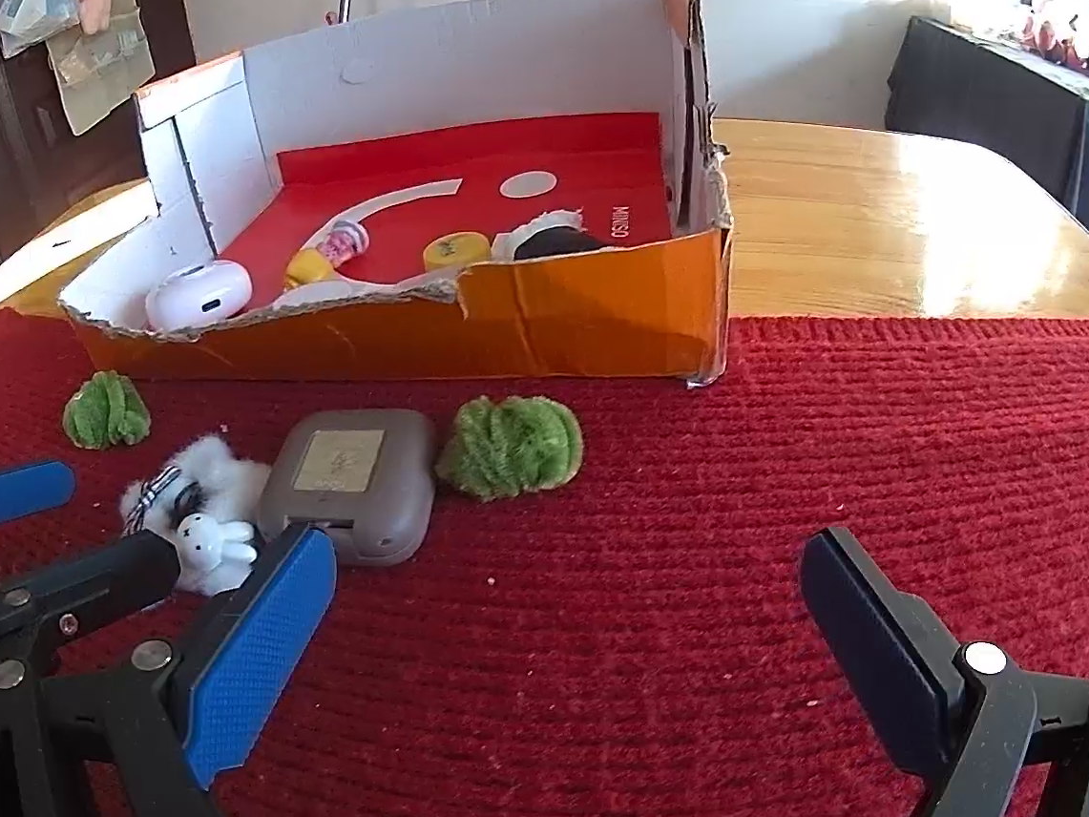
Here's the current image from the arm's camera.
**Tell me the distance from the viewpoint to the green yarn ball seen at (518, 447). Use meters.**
0.148

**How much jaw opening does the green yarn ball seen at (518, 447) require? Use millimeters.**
26

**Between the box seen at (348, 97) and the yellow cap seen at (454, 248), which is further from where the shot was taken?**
box

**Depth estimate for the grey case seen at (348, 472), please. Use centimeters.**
15.0

